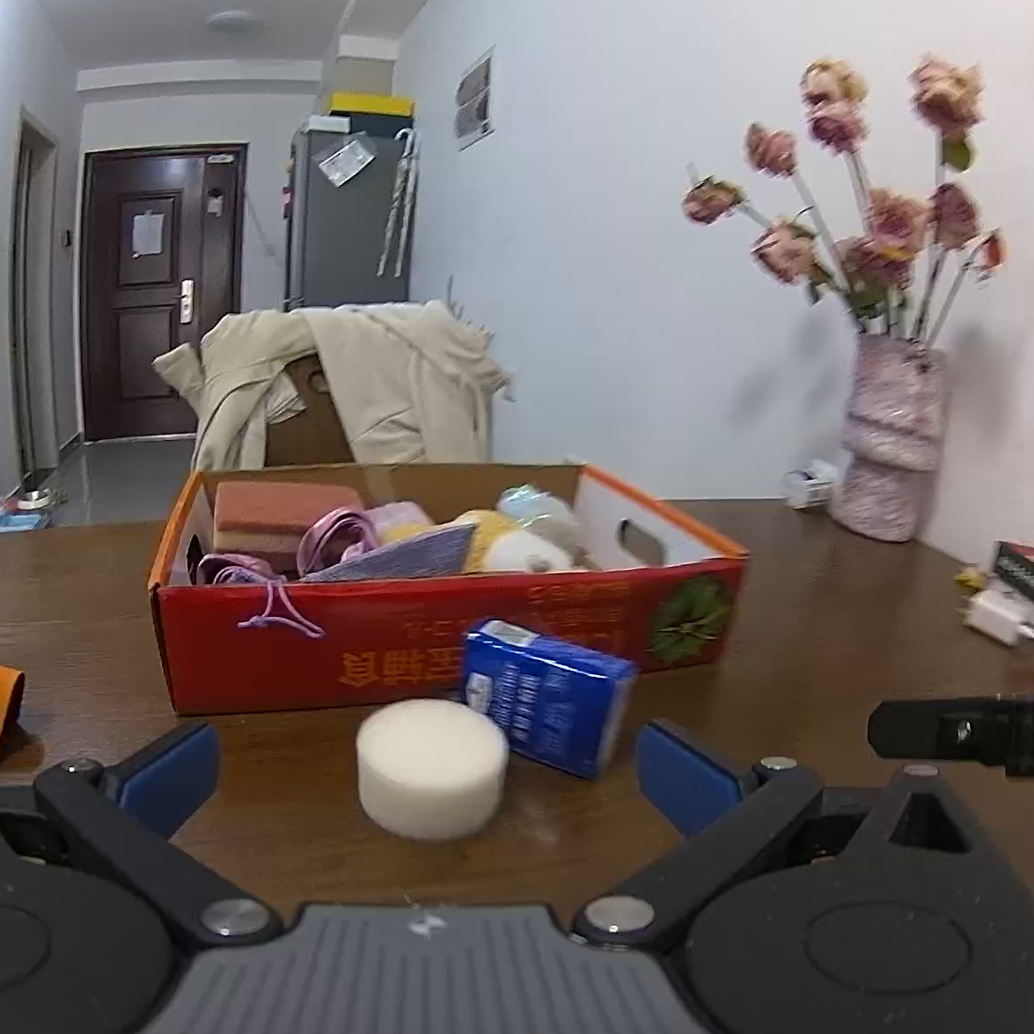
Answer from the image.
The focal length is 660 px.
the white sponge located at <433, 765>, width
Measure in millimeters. 57 mm
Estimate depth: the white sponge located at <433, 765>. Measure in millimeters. 239 mm
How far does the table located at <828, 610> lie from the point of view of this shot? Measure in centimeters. 46.0 cm
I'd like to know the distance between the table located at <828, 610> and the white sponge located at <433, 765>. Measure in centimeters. 38.8 cm
